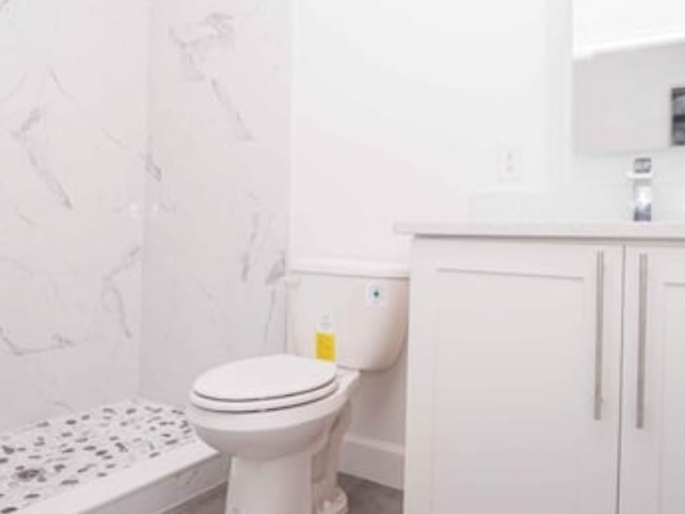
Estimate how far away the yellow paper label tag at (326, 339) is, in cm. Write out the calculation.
Opposite edges: (325, 314), (325, 361)
Real size ≈ 14.4 cm
Apparent size = 361 - 314 = 47 px
Focal length ≈ 560 px
Depth = focal length · real size / apparent size = 560 · 14.4 / 47 = 171.6 cm
